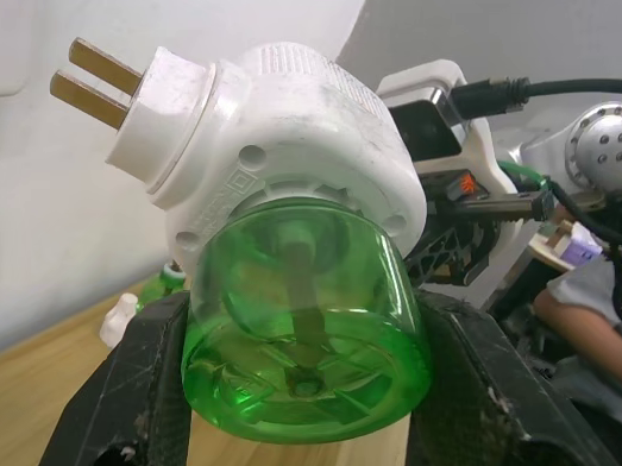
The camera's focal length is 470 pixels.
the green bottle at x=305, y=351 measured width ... 3.9cm
